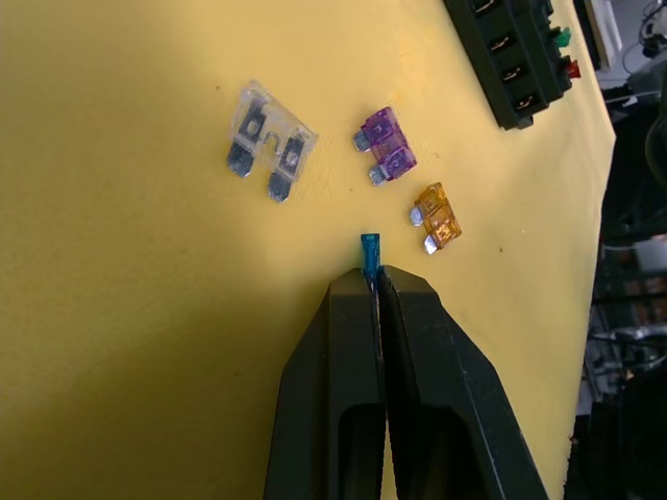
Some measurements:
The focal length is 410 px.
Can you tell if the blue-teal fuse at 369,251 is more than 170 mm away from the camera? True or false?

false

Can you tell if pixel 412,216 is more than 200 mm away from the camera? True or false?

false

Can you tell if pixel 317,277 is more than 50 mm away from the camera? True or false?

true

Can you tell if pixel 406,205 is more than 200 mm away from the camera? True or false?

false

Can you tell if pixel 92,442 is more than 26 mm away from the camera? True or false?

true

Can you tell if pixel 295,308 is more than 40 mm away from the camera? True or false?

true

